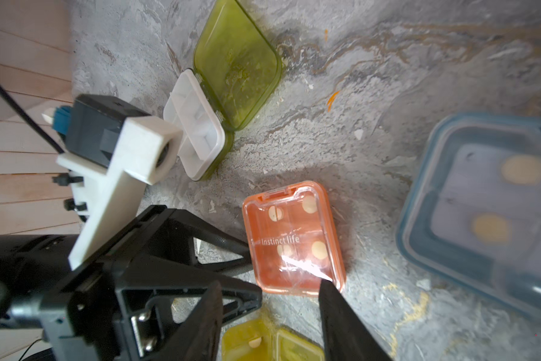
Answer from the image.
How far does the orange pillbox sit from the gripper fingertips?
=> 5.1 cm.
